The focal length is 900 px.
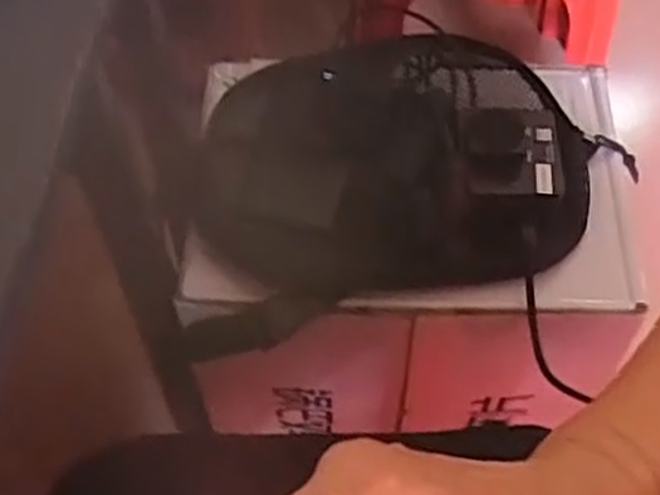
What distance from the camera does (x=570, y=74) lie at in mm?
731

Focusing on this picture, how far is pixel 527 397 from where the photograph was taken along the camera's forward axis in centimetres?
72.4

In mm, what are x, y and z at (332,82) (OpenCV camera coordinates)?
(2, -124, 676)

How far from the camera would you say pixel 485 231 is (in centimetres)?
60.6

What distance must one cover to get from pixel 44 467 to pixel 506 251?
602 mm

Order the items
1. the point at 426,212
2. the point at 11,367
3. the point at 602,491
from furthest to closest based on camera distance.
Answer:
the point at 11,367, the point at 426,212, the point at 602,491

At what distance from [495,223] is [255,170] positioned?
17.2 centimetres

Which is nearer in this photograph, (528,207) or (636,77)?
(528,207)

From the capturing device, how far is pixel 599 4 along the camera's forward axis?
1.04 metres

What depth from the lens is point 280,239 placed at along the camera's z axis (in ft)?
2.02

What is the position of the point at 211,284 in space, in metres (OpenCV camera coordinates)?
(-0.081, 0.025, 0.622)

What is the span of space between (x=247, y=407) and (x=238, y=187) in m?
0.26

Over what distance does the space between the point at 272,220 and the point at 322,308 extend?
0.07m

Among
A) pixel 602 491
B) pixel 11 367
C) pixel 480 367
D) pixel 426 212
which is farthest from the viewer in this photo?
pixel 11 367

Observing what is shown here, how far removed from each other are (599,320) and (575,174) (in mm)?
106

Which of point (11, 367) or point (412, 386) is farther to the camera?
point (11, 367)

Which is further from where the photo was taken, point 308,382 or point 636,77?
point 636,77

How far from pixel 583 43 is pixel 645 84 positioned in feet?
1.80

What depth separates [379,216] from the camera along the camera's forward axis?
0.60 metres

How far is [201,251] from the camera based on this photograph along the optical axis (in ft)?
2.04

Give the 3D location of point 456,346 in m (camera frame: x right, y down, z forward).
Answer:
(0.092, 0.071, 0.650)

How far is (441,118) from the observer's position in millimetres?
619

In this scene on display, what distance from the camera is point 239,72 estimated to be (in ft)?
2.40
